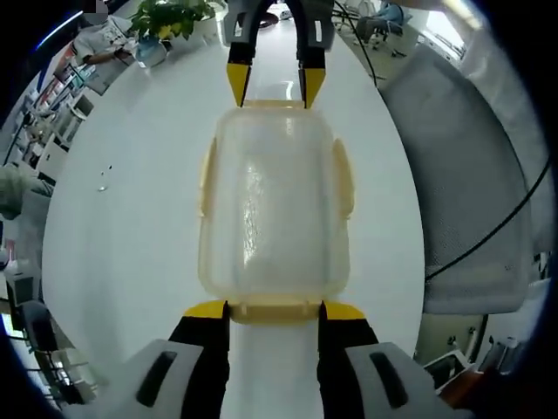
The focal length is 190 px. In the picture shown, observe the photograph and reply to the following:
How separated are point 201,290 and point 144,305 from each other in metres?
0.115

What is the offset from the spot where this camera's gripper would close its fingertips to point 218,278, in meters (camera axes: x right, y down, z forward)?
(-0.054, 0.010, 0.044)

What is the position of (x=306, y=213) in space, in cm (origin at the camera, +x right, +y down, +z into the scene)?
(3.1, -0.3, 18.7)

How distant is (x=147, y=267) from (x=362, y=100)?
474 millimetres

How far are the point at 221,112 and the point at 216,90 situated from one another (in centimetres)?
8.9

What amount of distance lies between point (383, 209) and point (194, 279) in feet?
0.869

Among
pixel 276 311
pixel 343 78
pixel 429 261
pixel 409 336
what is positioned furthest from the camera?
pixel 343 78

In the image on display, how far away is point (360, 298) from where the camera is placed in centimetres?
19.0

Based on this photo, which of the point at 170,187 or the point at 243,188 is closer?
the point at 243,188

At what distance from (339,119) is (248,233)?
23.9 centimetres

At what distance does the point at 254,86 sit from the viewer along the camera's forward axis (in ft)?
1.005

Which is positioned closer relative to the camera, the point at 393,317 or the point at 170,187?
the point at 393,317

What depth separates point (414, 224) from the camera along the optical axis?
209 mm

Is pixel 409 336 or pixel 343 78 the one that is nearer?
pixel 409 336

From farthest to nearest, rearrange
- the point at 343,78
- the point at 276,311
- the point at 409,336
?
1. the point at 343,78
2. the point at 409,336
3. the point at 276,311

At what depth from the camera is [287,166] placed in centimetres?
19.9

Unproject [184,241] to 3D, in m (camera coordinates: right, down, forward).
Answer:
(-0.124, 0.034, 0.226)

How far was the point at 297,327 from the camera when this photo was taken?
0.613 feet

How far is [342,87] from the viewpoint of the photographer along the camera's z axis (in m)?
0.294

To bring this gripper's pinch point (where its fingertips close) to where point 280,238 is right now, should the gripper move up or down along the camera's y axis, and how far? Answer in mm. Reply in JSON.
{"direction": "up", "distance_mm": 28}

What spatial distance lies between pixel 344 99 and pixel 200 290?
0.396 meters

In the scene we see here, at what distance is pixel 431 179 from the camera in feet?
0.752

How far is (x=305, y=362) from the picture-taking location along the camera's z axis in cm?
17.2

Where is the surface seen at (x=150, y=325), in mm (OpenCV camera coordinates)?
(-190, 165, 193)

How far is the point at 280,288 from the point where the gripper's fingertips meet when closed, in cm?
4.9

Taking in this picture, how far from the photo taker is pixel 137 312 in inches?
7.84

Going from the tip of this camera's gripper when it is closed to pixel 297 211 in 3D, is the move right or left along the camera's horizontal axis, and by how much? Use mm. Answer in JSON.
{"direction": "right", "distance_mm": 24}
